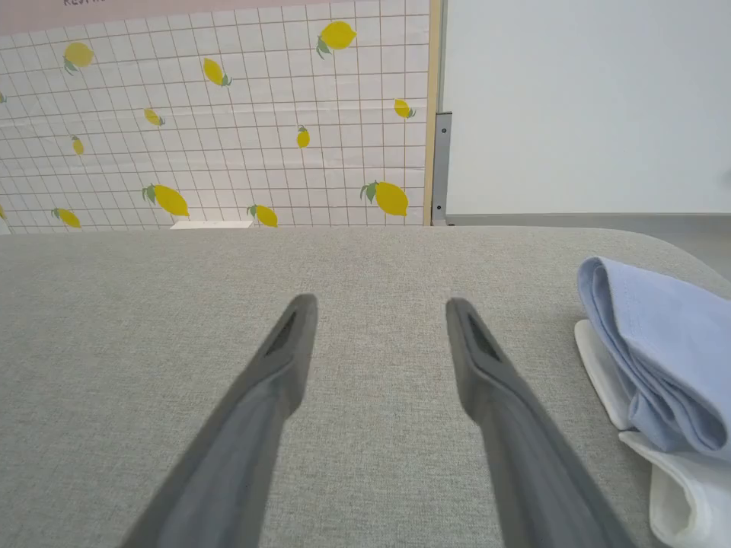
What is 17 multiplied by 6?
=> 102
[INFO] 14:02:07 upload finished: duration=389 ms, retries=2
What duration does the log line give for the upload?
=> The log line gives a duration of 389 ms.
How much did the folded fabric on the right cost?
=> The photo can't tell
Estimate depth: the spot at <710, 365>. Use mm.
=> 204 millimeters
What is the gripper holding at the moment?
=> Nothing
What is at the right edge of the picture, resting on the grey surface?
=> It is a pile of folded fabric, pale blue on top of white.
Estimate the camera's range to the surface at <74, 229>. Use mm.
=> 1067 millimeters
